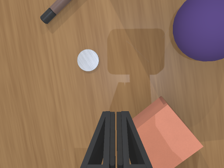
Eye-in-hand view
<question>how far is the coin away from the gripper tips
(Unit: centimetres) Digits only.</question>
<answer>12.9</answer>
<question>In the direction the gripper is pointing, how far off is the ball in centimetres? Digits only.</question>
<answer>7.9</answer>
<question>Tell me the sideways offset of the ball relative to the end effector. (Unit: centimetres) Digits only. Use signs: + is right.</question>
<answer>+6.1</answer>
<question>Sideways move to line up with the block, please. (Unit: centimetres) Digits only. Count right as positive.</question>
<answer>+4.1</answer>
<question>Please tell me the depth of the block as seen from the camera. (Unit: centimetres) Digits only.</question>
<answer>16.4</answer>
